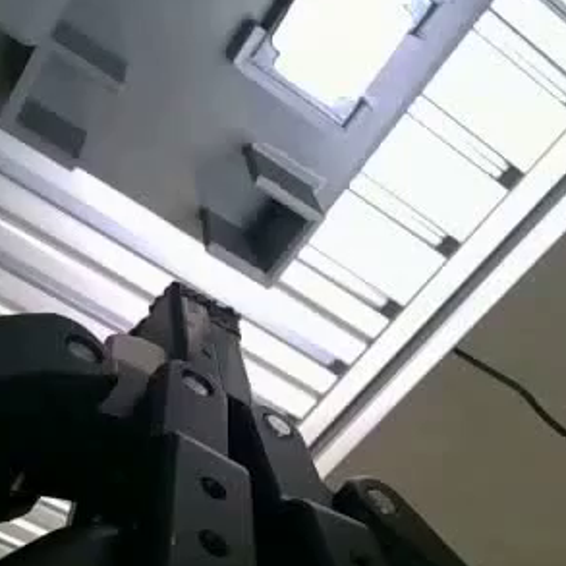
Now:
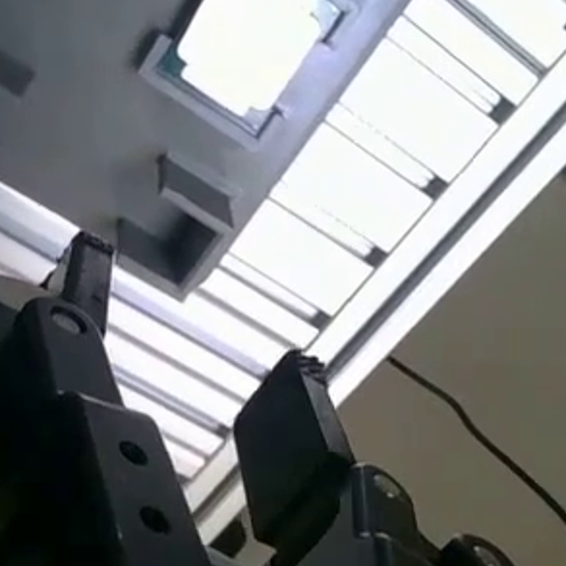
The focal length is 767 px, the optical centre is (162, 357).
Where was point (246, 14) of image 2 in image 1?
[341, 5]
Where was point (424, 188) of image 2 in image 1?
[499, 178]
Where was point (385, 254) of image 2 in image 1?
[458, 244]
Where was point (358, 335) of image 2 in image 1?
[426, 325]
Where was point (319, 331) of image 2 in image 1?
[389, 320]
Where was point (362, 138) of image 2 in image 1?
[442, 128]
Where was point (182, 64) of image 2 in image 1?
[276, 54]
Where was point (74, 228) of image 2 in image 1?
[155, 218]
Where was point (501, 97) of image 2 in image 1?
out of view
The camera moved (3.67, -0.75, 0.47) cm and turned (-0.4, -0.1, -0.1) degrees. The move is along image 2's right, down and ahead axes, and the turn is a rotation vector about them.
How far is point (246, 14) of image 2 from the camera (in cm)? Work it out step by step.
Match in image 1: (341, 5)
Lens distortion: small
Without the rotation = (341, 5) rotated by (0.4, 0.1, 0.1) degrees = (344, -1)
Disparity in x = 344 − 246 = 98 px
Pixels from centre = 344 − 162 = 182 px
Depth = (focal length × move right − pixels from centre × move ahead) / disparity = (767 × 3.67 − 182 × 0.47) / 98 = (2814.89 − 85.54) / 98 = 2729.35 / 98 = 27.9 cm
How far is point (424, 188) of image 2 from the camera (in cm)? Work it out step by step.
Match in image 1: (499, 178)
Lens distortion: small
Without the rotation = (499, 178) rotated by (0.4, 0.1, 0.1) degrees = (501, 173)
Disparity in x = 501 − 424 = 77 px
Pixels from centre = 501 − 162 = 339 px
Depth = (focal length × move right − pixels from centre × move ahead) / disparity = (767 × 3.67 − 339 × 0.47) / 77 = (2814.89 − 159.33) / 77 = 2655.56 / 77 = 34.5 cm
